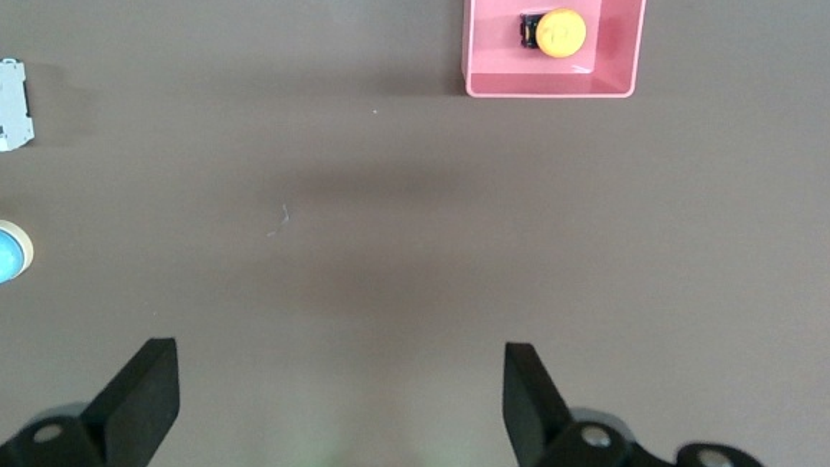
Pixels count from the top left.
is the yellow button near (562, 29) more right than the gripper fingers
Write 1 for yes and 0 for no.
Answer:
1
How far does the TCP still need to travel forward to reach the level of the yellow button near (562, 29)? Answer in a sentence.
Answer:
The approach-axis offset between the TCP and the yellow button near (562, 29) is 296 millimeters.
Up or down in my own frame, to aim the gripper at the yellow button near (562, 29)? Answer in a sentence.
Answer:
In the gripper's own frame, pointing straight at the yellow button near (562, 29) requires the gripper to move up.
